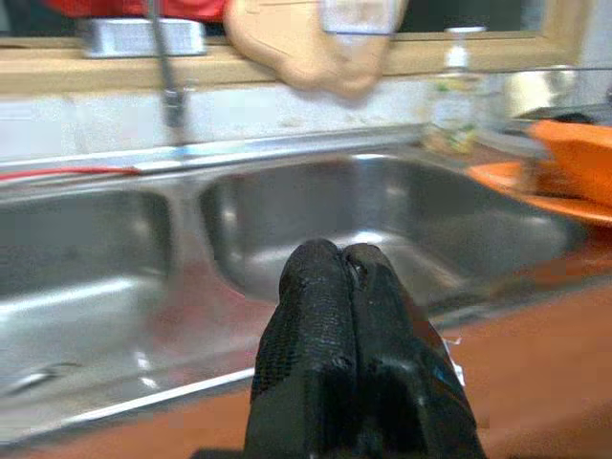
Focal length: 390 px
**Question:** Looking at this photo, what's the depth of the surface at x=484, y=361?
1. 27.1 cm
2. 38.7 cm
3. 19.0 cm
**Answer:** 3. 19.0 cm

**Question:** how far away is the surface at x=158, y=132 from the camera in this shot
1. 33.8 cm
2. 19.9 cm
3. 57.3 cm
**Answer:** 3. 57.3 cm

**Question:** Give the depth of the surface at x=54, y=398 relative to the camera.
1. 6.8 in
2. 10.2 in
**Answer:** 1. 6.8 in

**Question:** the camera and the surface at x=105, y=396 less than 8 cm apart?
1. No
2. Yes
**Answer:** 1. No

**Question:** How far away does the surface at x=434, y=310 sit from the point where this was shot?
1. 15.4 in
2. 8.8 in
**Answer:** 2. 8.8 in

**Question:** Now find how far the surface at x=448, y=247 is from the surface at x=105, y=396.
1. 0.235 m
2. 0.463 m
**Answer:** 2. 0.463 m

